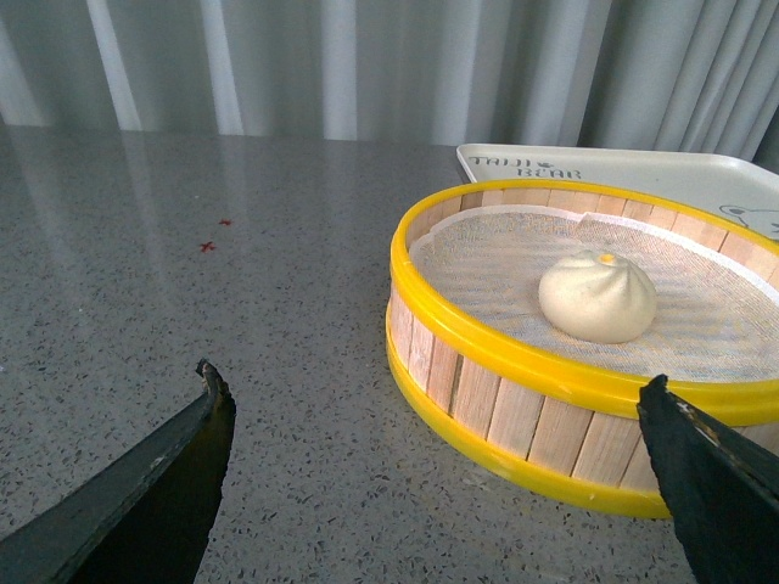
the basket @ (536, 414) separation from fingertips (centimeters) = 10.2
